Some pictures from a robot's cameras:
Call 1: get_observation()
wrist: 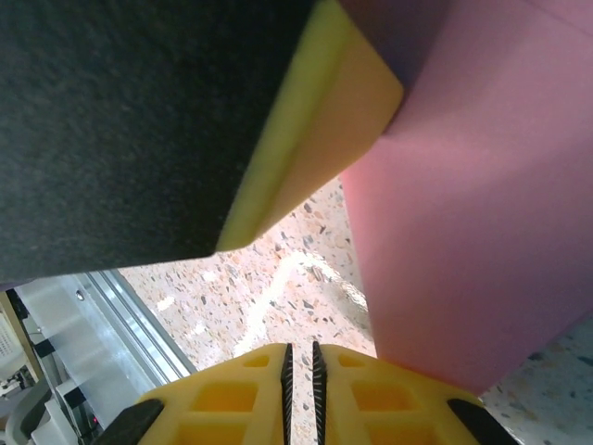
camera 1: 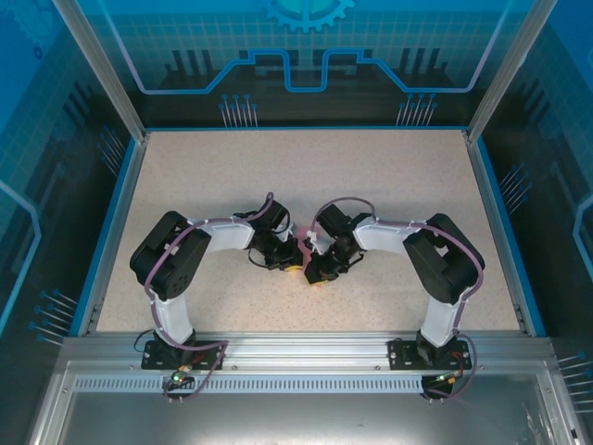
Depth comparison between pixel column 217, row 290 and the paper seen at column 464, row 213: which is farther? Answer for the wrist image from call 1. pixel column 217, row 290
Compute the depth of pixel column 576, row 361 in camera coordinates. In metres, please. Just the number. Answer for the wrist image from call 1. 0.065
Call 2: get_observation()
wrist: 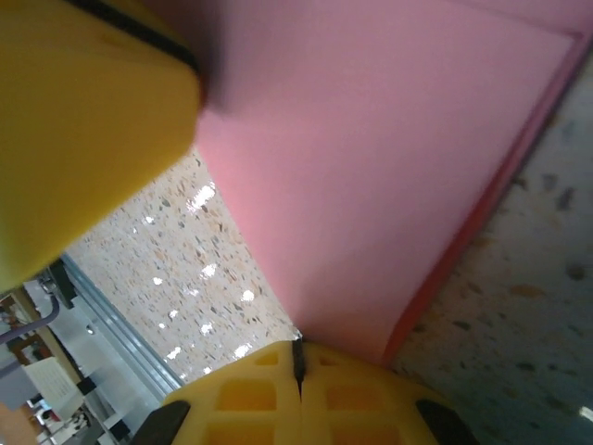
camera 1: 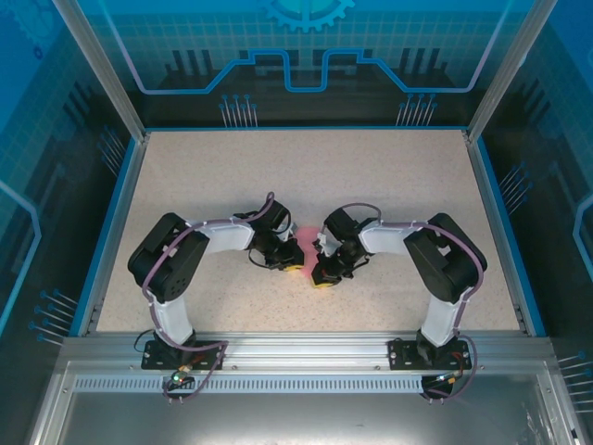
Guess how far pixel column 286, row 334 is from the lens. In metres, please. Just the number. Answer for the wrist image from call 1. 0.127
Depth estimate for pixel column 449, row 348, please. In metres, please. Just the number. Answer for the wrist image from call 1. 0.082
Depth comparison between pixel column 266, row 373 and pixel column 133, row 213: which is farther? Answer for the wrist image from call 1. pixel column 266, row 373
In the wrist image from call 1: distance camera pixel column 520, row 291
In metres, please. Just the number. 0.067
